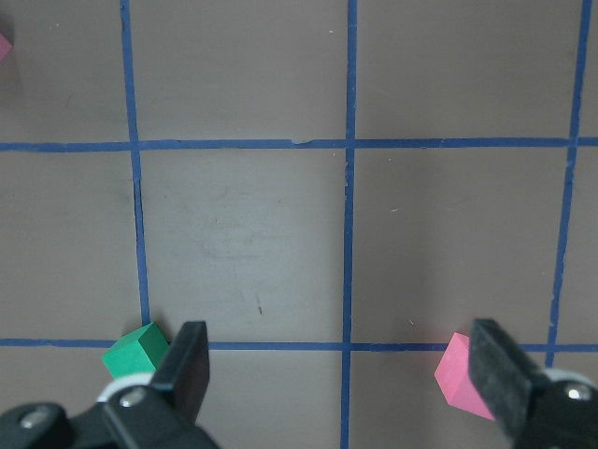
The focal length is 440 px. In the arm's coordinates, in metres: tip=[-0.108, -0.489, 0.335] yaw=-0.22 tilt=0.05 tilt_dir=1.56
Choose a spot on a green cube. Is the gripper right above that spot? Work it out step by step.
Green cube: pixel (140, 351)
Going straight down, the gripper lands at: (327, 211)
Error right in the picture ≈ -0.205 m
Error up in the picture ≈ -0.144 m
Picture right, in the arm's axes = (cos(yaw), sin(yaw)) = (cos(-0.22), sin(-0.22)) = (0.976, -0.218)
Picture up, in the arm's axes = (-sin(yaw), cos(yaw)) = (0.218, 0.976)
Move = error right * picture right + error up * picture up = -0.205 * (0.976, -0.218) + (-0.144) * (0.218, 0.976) = (-0.231, -0.096) m
Goal = tip + move = (-0.108, -0.489) + (-0.231, -0.096) = (-0.339, -0.585) m
Distance to move = sqrt((-0.231)^2 + (-0.096)^2) = 0.250 m
Lined up (within 0.02 m)? 0.250 >= 0.02, so no
